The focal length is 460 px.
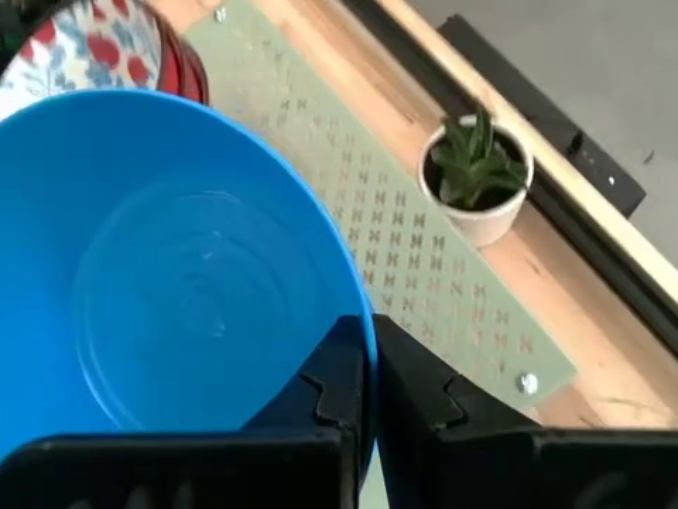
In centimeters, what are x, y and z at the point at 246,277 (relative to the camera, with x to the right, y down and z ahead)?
(-2.8, 0.7, 13.6)

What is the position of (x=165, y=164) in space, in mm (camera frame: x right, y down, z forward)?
(-48, -25, 126)

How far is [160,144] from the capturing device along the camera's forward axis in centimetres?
11.8

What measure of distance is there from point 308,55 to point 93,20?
25.2 centimetres

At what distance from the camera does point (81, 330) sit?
14.0 cm

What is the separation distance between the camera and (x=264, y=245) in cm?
13.2

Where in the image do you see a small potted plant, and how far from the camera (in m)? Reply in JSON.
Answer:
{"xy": [479, 173], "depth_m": 0.304}

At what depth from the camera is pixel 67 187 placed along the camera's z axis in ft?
0.39

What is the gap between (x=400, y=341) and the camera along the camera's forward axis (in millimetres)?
88

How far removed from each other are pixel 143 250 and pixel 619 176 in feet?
2.49

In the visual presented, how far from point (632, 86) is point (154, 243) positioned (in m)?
1.45

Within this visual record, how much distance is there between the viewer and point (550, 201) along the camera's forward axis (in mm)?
355

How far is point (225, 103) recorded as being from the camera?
11.62 inches

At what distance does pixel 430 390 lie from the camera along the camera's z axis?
6.8cm

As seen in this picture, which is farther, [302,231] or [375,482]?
[375,482]

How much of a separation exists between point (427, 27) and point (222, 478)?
0.47 meters

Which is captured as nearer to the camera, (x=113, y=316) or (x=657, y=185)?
(x=113, y=316)

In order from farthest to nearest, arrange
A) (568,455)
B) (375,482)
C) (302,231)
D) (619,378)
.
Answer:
1. (619,378)
2. (375,482)
3. (302,231)
4. (568,455)
